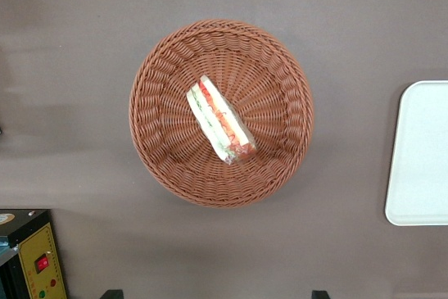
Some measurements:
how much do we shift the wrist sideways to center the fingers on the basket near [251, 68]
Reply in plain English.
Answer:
27mm right, roughly.
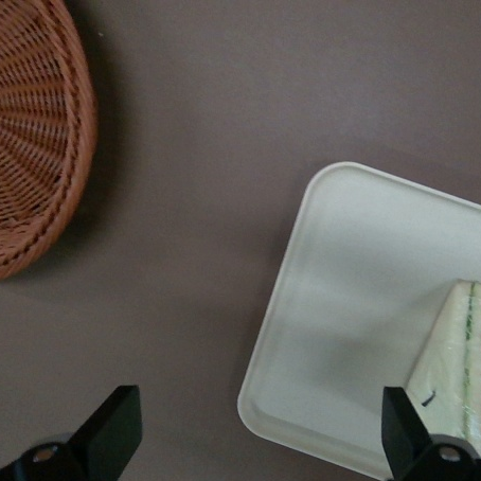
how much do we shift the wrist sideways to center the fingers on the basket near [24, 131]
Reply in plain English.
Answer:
215mm left, roughly.
